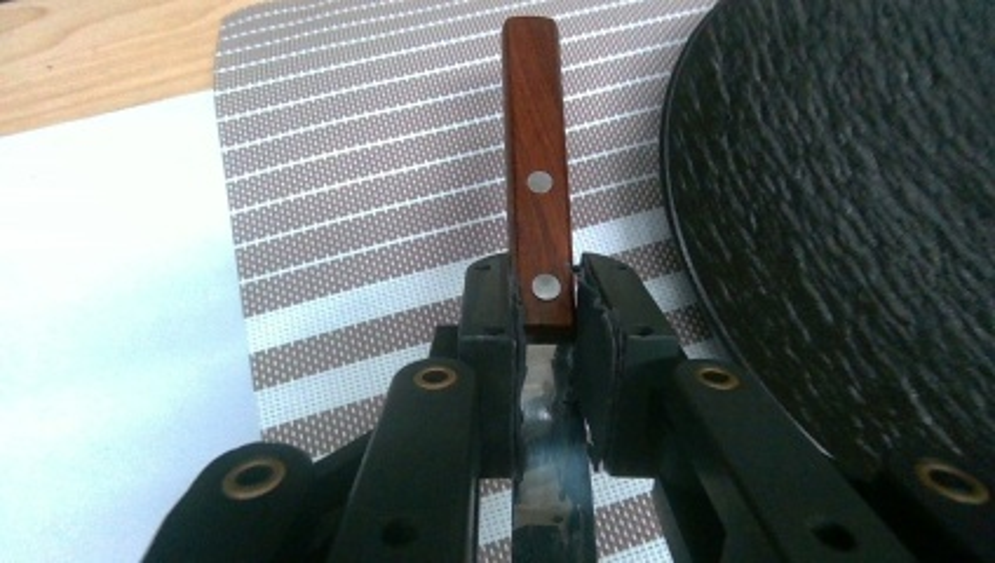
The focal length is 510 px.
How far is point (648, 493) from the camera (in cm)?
13.3
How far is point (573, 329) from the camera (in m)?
0.093
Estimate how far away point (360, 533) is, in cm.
4.7
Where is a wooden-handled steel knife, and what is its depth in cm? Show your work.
Location: (536, 165)
Opposite edges: (507, 180), (565, 177)
Apparent span = √((565 − 507)² + (180 − 177)²) = 58 px
Physical span ≈ 1.2 cm
Depth = focal length × physical span / apparent span = 510 × 1.2 / 58 = 10.6 cm
